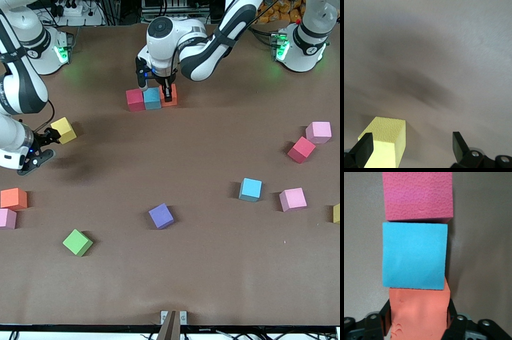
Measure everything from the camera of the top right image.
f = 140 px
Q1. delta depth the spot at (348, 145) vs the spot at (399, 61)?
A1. 3.0 inches.

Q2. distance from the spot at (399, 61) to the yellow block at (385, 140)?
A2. 4.9 inches.

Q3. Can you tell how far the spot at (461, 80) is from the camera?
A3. 8.4 inches.

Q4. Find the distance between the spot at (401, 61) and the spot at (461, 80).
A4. 3.9 inches.

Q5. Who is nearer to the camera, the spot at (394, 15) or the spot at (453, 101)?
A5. The spot at (394, 15).

